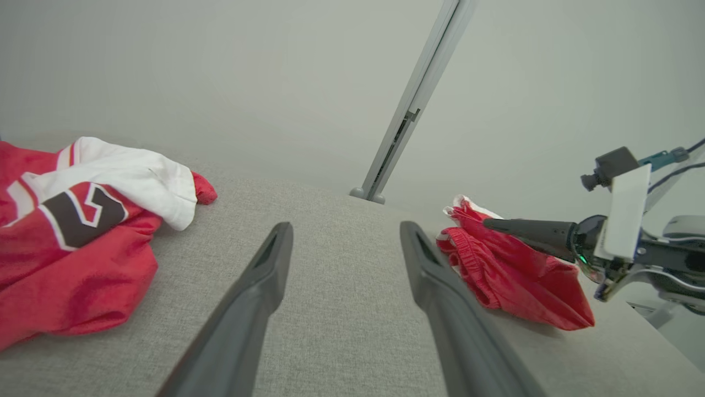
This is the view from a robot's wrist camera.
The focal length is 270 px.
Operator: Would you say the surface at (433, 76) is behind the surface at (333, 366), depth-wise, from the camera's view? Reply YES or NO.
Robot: YES
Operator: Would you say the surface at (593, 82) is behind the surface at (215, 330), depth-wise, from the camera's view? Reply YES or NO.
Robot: YES
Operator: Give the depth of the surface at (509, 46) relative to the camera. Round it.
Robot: In camera coordinates, the surface at (509, 46) has a depth of 0.64 m.
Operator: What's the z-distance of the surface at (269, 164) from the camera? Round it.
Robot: In camera coordinates, the surface at (269, 164) has a depth of 0.72 m.
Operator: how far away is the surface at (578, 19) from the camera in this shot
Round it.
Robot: The range from the camera to the surface at (578, 19) is 0.61 m.
